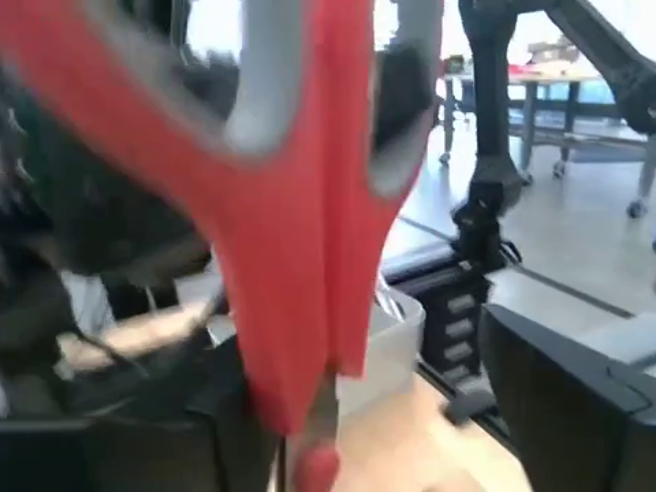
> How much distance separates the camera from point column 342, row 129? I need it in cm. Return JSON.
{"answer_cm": 7.0}
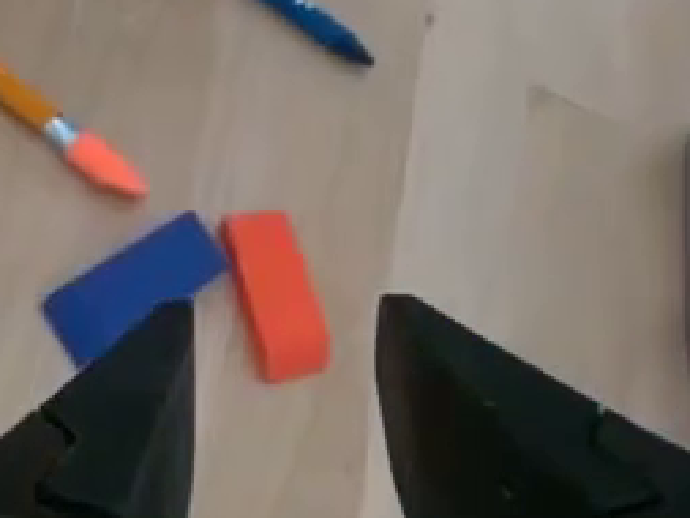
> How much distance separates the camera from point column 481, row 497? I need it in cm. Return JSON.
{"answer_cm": 8.0}
